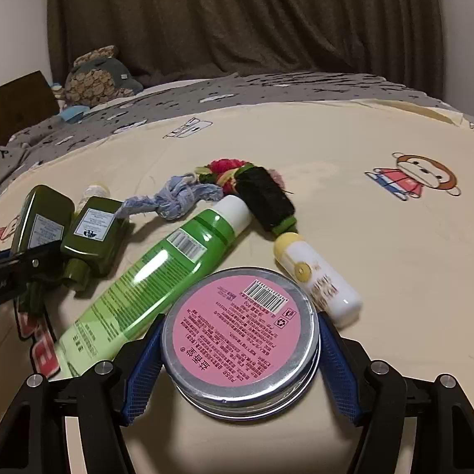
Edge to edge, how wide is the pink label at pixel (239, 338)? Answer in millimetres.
around 51 mm
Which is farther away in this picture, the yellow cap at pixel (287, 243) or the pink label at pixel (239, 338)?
the yellow cap
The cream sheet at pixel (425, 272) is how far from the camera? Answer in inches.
around 5.1 in
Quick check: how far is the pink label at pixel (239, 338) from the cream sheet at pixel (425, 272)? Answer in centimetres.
around 12.6 cm
